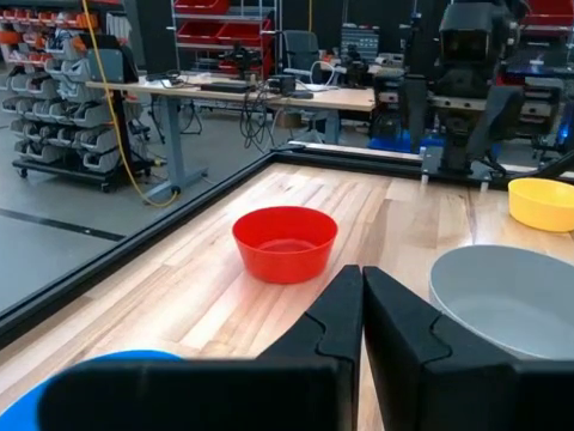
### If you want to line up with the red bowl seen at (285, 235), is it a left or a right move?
left

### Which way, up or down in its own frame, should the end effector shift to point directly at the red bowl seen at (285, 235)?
down

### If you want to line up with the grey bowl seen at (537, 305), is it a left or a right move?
right

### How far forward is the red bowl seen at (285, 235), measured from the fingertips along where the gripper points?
approx. 35.4 cm

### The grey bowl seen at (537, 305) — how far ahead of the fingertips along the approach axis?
approx. 22.7 cm

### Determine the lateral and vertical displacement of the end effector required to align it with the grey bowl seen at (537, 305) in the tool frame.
19.3 cm to the right / 15.2 cm down

